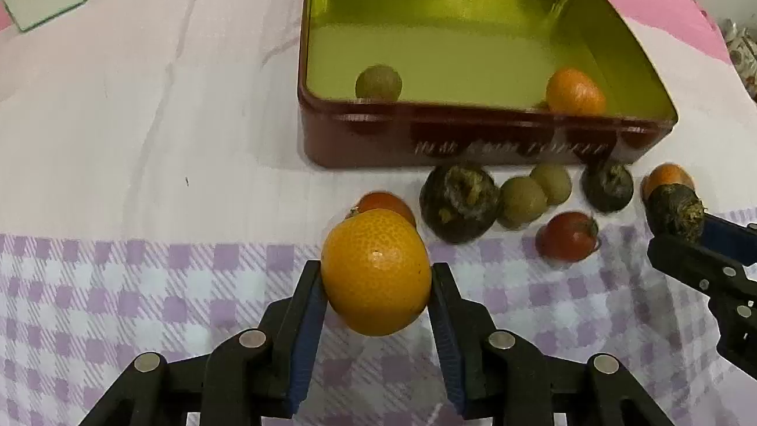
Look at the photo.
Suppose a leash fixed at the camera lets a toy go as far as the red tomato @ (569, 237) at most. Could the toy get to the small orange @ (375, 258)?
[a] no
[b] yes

[b] yes

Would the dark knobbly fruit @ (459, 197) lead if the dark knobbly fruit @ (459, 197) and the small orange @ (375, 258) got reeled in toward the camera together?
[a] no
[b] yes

[a] no

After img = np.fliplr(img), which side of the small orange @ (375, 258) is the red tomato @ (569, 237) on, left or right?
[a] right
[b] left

[b] left

